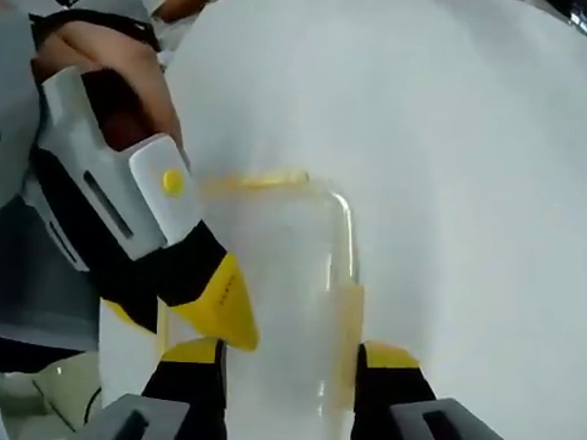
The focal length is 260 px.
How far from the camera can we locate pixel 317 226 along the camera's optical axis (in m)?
0.207

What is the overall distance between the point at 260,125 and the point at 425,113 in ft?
0.552

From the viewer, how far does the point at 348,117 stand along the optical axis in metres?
0.231

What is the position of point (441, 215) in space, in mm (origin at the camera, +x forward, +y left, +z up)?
(184, -120, 4)

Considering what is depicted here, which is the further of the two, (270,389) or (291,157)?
(291,157)

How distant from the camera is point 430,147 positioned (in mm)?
202

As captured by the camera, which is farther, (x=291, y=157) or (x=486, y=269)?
(x=291, y=157)

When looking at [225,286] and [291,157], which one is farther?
[291,157]

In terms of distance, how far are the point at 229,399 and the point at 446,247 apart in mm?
222

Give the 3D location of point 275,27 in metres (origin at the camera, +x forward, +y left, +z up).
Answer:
(0.315, 0.024, 0.297)

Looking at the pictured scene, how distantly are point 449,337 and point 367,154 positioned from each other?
0.543 ft

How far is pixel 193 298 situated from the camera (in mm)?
81

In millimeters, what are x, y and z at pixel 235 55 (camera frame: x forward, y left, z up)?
(311, 81, 239)

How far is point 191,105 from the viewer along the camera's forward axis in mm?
297

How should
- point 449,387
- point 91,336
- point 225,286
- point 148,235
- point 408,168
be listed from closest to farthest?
point 148,235
point 225,286
point 449,387
point 408,168
point 91,336

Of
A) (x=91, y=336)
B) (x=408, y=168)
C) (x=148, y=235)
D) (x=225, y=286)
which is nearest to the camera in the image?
(x=148, y=235)

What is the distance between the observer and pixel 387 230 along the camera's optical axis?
0.632ft

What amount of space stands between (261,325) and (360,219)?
4.56 inches

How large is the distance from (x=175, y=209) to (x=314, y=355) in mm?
162

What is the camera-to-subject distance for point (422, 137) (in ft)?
0.679

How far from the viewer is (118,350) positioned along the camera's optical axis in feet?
0.727

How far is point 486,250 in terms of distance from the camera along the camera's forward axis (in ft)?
0.544

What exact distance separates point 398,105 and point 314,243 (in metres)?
0.160
